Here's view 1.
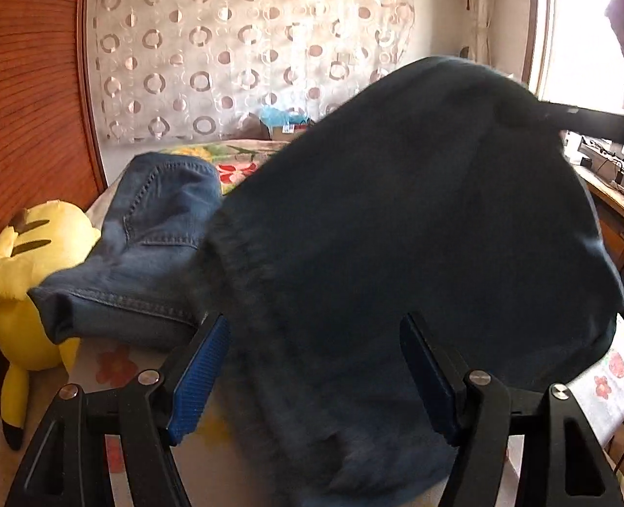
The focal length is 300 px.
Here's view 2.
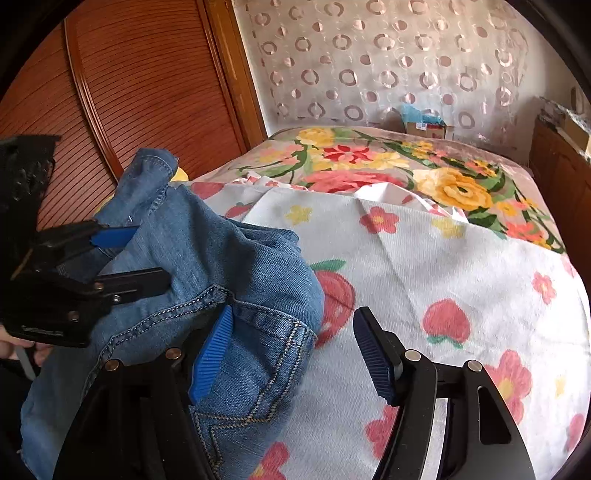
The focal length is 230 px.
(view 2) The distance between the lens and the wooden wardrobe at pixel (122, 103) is 0.50 meters.
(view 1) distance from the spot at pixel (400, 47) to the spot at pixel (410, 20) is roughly 0.24 meters
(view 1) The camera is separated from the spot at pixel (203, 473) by 0.15 meters.
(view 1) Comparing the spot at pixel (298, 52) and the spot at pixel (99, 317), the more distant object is the spot at pixel (298, 52).
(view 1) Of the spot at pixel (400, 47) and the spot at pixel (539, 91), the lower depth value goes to the spot at pixel (539, 91).
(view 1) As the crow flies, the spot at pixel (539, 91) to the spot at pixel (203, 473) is 2.24 meters.
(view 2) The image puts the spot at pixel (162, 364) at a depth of 0.06 meters.
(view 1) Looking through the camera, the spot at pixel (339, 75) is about 1.76 meters away.
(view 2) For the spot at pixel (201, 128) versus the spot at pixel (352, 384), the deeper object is the spot at pixel (201, 128).
